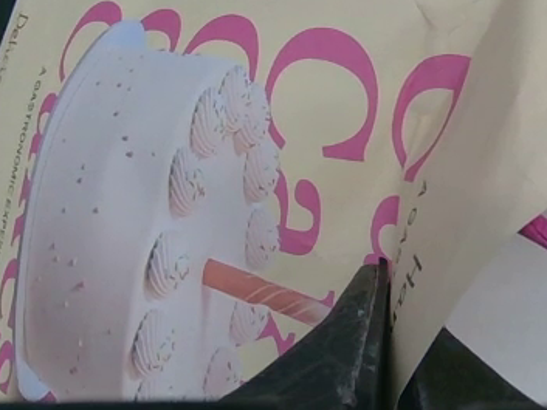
From the camera's viewpoint, is the spot at (154,225) closer in than the spot at (399,341)? Write 1 for yes and 0 for no.
0
The spot at (203,305) is less than 300 mm from camera, true? Write 1 for yes and 0 for no.
1
Depth estimate for the spot at (395,166), please.
Approximately 144 mm
distance from camera to the spot at (281,336)?
Approximately 159 mm
Depth estimate for the spot at (464,390), please.
Approximately 80 mm
Given 200 mm, is the spot at (383,81) nearer the camera than that? Write 1 for yes and 0 for no.
1
The spot at (464,390) from the spot at (281,336), distance?
Approximately 82 mm
